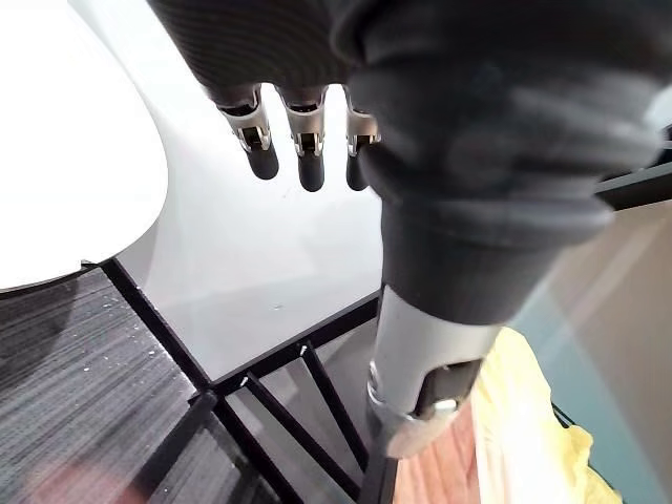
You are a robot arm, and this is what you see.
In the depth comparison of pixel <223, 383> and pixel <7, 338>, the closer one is pixel <7, 338>.
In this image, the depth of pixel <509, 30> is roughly 0.04 m.
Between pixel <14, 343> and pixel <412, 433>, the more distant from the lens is pixel <14, 343>.
